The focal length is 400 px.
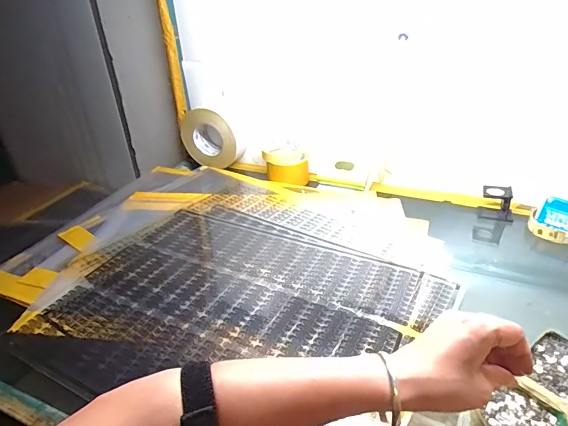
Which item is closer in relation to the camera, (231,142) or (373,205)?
(373,205)

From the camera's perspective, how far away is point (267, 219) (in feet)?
2.343

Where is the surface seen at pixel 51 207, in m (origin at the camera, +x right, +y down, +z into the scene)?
(-0.753, -0.017, 1.283)

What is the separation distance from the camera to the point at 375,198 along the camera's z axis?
2.394 ft

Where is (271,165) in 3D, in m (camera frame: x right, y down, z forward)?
(-0.025, -0.098, 0.823)

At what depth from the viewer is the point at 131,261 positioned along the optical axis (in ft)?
2.039

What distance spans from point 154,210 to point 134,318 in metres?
0.291

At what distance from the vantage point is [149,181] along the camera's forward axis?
0.878 m

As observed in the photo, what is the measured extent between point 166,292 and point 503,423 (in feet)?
1.382

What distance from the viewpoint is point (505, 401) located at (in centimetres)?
39.2

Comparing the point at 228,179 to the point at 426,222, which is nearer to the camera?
the point at 426,222

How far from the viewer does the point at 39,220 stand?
1250 millimetres

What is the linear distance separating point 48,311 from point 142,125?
2.333ft

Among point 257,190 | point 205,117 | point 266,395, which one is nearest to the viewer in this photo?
point 266,395

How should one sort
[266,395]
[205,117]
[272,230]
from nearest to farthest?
[266,395] < [272,230] < [205,117]

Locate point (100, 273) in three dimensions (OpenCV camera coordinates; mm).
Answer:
(-281, 92, 605)

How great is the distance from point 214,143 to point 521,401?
0.747 metres

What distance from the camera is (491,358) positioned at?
1.123 ft

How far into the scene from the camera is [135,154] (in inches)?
45.81

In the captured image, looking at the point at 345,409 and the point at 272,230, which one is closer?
the point at 345,409

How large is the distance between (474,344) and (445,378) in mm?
34

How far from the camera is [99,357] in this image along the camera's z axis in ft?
1.531

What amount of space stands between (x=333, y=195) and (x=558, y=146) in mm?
621
